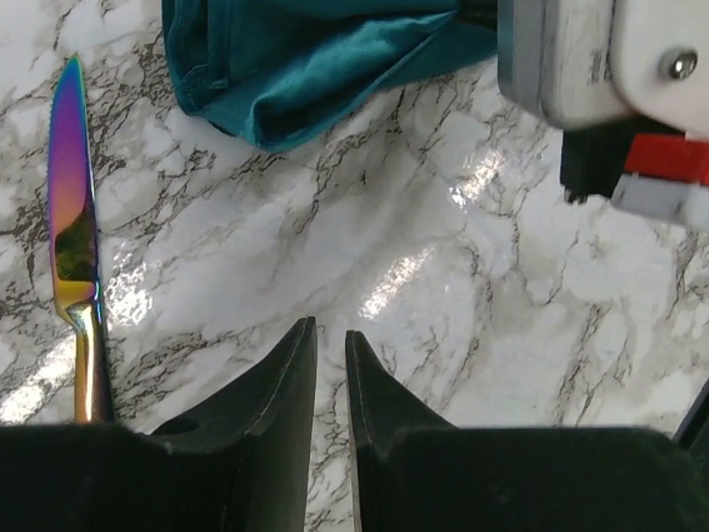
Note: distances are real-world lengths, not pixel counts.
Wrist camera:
Input: I want to know how far point (420, 227) is from point (44, 212). A rough figure will do. Spell it out.
Output: One hundred eighty-nine millimetres.
Input: which of point (700, 266) and point (223, 223) does the camera see from farther away
Output: Point (700, 266).
Input: Which one is closer up, point (374, 160) or point (513, 35)?
Output: Point (513, 35).
